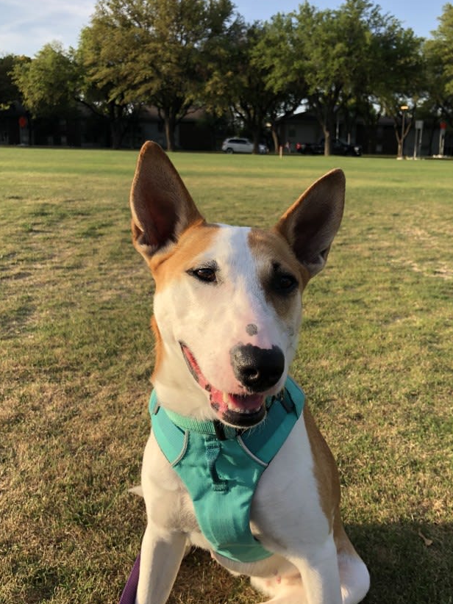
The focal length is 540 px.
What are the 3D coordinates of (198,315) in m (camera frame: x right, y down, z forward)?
(-0.10, 0.05, 1.99)

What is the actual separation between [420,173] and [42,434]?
30713 mm

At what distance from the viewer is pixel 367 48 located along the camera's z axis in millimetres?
55454

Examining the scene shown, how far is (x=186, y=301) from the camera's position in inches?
81.4

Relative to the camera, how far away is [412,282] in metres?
7.94

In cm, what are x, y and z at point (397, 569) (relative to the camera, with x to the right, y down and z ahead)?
(90, 141, 285)

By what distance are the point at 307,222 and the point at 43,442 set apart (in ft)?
8.32

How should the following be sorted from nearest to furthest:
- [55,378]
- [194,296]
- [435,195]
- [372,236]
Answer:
[194,296] → [55,378] → [372,236] → [435,195]

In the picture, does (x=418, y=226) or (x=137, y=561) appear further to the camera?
(x=418, y=226)

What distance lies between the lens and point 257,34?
2594 inches

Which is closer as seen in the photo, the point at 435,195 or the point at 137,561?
the point at 137,561

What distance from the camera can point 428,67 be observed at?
63.2 m

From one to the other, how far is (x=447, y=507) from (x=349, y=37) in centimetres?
6246

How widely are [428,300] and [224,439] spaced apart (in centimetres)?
569

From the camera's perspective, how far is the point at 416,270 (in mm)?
8689

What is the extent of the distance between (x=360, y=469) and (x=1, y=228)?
29.6 ft

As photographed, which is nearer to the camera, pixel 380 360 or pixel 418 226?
pixel 380 360

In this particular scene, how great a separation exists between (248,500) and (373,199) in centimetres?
1605

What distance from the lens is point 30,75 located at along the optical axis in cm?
6662

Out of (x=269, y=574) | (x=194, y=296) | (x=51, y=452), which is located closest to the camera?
(x=194, y=296)

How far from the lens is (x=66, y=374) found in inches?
194

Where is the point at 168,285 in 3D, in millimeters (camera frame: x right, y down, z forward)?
(-237, -68, 2197)

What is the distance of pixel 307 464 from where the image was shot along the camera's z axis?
2.19 meters
